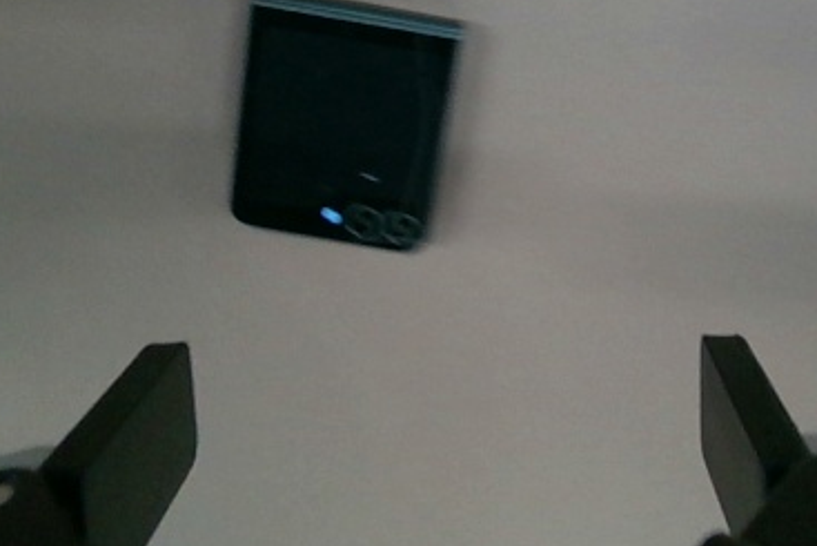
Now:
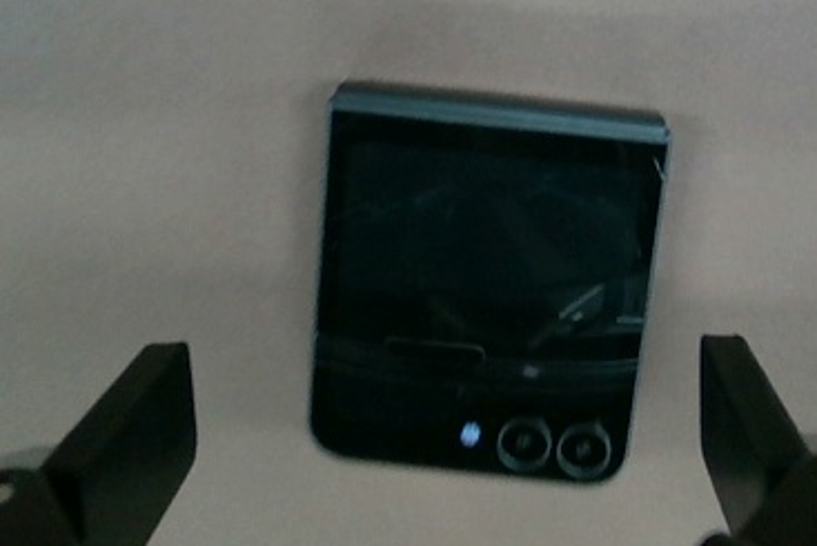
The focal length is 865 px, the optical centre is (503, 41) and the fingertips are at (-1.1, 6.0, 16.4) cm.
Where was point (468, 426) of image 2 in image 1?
[329, 210]
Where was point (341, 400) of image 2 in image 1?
[253, 191]
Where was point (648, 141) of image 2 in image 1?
[449, 37]
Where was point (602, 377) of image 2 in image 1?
[411, 181]
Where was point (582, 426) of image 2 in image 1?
[400, 213]
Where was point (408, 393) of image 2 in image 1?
[292, 185]
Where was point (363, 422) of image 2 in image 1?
[266, 202]
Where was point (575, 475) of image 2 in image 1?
[397, 244]
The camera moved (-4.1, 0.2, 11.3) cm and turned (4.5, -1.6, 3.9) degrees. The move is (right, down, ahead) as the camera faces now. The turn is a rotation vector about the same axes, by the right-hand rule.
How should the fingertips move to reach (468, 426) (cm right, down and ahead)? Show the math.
Same point in image 1: (329, 210)
Lens distortion: small
Without the rotation = (329, 210) rotated by (-4.5, 1.6, -3.9) degrees = (365, 292)
Disparity in y = 292 - 426 = -134 px
Pixels from centre = 292 - 41 = 251 px
Depth = (focal length * move down - pixels from centre * move ahead) / disparity = (865 * 0.2 - 251 * 11.3) / (-134) = (173 - 2836.3) / (-134) = -2663.3 / (-134) = 19.9 cm
Right of the camera = (x - centre x) * depth / focal length = (468 - 503) * 19.9 / 865 = -0.8 cm
Down from the camera = (y - centre y) * depth / focal length = (426 - 41) * 19.9 / 865 = 8.9 cm
Offset = (right, down, depth) - fingertips = (-0.8, 8.9, 19.9) - (-1.1, 6.0, 16.4) = (0.3, 2.9, 3.5) cm
Between the fingers? no
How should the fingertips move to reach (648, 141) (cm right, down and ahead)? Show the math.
Same point in image 1: (449, 37)
Lens distortion: small
Without the rotation = (449, 37) rotated by (-4.5, 1.6, -3.9) degrees = (475, 108)
Disparity in x = 475 - 648 = -173 px
Pixels from centre = 475 - 503 = -28 px
Depth = (focal length * move right - pixels from centre * move ahead) / disparity = (865 * (-4.1) - (-28) * 11.3) / (-173) = (-3546.5 - (-316.4)) / (-173) = -3230.1 / (-173) = 18.7 cm
Right of the camera = (x - centre x) * depth / focal length = (648 - 503) * 18.7 / 865 = 3.1 cm
Down from the camera = (y - centre y) * depth / focal length = (141 - 41) * 18.7 / 865 = 2.2 cm
Offset = (right, down, depth) - fingertips = (3.1, 2.2, 18.7) - (-1.1, 6.0, 16.4) = (4.2, -3.8, 2.3) cm
Between the fingers? no
